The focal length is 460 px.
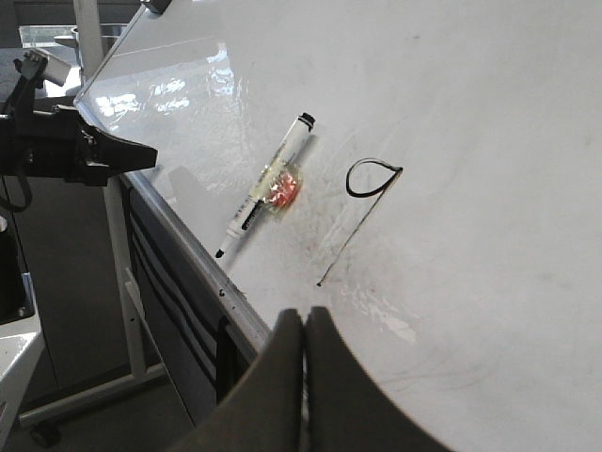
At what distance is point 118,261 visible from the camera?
104.5 cm

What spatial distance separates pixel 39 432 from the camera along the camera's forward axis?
1189mm

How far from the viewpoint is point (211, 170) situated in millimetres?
476

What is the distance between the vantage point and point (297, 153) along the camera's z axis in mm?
397

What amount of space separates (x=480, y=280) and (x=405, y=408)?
80 millimetres

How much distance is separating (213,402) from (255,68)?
0.38 metres

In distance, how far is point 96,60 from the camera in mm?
881

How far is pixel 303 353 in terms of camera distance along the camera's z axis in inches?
3.48

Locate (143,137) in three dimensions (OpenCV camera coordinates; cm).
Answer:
(-21.5, -10.4, 61.7)

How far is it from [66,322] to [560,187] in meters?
1.15

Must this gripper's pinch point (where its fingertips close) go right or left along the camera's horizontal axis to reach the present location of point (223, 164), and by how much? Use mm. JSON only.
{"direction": "left", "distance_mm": 83}

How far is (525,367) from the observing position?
0.724 feet

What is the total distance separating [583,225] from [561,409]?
8.9 centimetres

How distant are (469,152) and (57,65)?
0.37m

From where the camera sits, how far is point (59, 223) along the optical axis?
101.1 centimetres

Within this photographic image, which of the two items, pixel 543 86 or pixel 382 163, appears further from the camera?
pixel 382 163

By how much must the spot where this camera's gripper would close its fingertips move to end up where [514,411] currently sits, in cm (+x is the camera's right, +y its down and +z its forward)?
(9.7, 5.9, 9.9)

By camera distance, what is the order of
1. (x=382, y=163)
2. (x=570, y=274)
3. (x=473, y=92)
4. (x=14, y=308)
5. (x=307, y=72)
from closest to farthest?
1. (x=570, y=274)
2. (x=473, y=92)
3. (x=382, y=163)
4. (x=307, y=72)
5. (x=14, y=308)

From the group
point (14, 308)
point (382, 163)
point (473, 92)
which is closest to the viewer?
point (473, 92)

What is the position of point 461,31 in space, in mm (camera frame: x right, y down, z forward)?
(114, -134, 338)

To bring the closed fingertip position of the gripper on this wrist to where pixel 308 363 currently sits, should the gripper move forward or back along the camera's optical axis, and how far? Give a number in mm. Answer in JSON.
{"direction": "back", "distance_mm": 30}

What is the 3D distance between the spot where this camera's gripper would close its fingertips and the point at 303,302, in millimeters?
209

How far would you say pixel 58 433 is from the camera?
1.25 metres

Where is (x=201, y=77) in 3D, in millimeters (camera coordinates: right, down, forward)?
(-129, -174, 581)

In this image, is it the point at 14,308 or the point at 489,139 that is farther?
the point at 14,308

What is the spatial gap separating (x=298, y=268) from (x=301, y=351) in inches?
9.93
